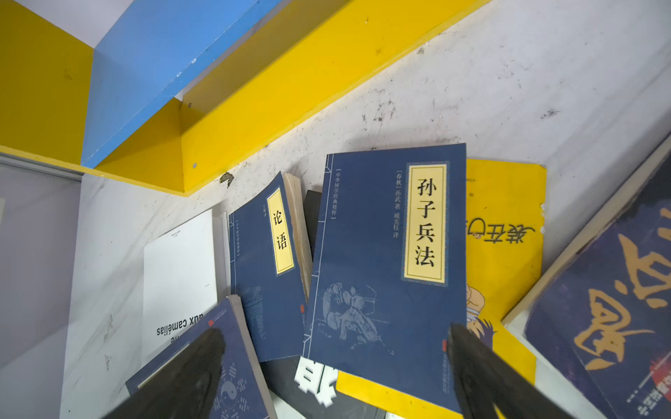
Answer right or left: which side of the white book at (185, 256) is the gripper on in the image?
right
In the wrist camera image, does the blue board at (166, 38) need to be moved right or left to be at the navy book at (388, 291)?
right
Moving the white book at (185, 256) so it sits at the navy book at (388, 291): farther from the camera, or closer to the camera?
closer
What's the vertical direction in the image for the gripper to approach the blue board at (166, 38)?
up
